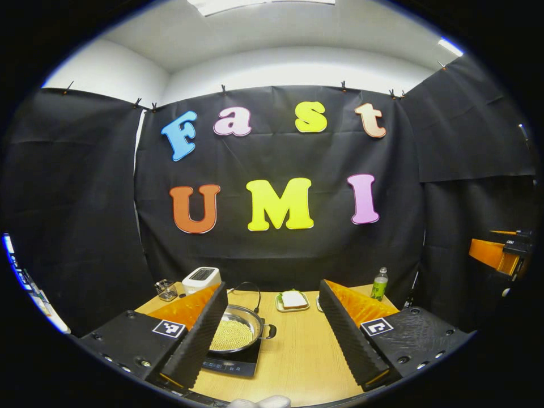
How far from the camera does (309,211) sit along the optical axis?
0.89m

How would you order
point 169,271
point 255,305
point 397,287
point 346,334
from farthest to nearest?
point 169,271 → point 397,287 → point 255,305 → point 346,334

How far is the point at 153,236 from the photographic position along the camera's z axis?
89.1 cm

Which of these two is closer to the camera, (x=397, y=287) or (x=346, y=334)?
(x=346, y=334)

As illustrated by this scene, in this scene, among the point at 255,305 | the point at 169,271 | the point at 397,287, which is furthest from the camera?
the point at 169,271

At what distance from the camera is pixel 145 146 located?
928mm

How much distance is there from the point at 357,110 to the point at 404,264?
3.431 ft

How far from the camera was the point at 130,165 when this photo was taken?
806 millimetres

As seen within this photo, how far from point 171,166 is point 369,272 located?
1.31m

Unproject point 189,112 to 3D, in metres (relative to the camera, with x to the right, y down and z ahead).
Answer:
(-0.529, -0.663, 0.931)

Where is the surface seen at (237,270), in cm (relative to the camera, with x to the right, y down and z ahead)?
(-18.8, 40.2, 89.3)

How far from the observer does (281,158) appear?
90.9cm

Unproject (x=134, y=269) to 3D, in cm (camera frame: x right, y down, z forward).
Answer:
(-80.0, 42.3, 75.6)

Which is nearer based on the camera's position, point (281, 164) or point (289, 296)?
point (289, 296)

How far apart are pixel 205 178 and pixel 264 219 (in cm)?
40.4

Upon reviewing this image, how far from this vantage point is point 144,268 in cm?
83.0

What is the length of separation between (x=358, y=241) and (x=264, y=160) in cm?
69.1

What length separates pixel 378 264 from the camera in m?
0.81

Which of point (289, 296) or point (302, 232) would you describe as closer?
point (289, 296)

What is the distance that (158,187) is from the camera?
0.92 meters

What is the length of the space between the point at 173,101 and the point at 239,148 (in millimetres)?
749

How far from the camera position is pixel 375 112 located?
2.777ft

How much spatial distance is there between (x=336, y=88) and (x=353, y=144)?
18.47 inches
